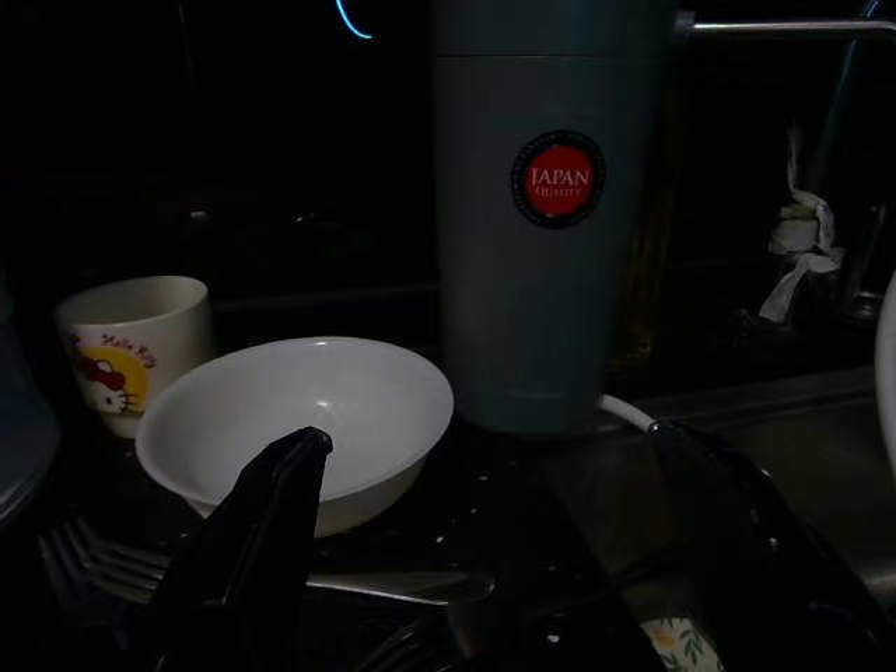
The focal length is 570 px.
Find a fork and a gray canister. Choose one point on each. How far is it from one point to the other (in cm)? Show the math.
Fork: at (129, 573), depth ≈ 25.6 cm
Gray canister: at (546, 83), depth ≈ 26.2 cm
Offset in the image plane ≈ 29.3 cm
Depth offset = 26.2 − 25.6 = 0.6 cm
Total distance = √(offset in the image plane² + depth offset²) = √(29.3² + 0.6²) = 29.3 cm
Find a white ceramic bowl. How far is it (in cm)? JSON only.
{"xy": [384, 405], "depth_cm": 33.4}
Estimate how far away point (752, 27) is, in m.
0.28
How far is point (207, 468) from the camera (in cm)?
29.6
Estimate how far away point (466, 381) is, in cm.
35.7
